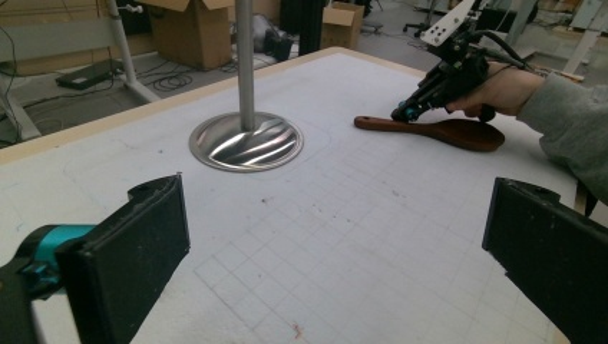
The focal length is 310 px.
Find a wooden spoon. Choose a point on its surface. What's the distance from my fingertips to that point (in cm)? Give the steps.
Where the fingertips would meet: pixel (332, 189), depth ≈ 11.2 cm
Wooden spoon: pixel (472, 135), depth ≈ 44.3 cm
Ahead = object depth − fingertip depth = 44.3 − 11.2 = 33.1 cm
Right of the fingertips ≈ 23.3 cm
Down from the fingertips ≈ -5.7 cm
Straight-line distance = √(ahead² + right² + down²) = √(33.1² + 23.3² + (-5.7)²) = 40.9 cm
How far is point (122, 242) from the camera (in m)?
0.063
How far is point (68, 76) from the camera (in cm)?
183.0
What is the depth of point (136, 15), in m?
2.115
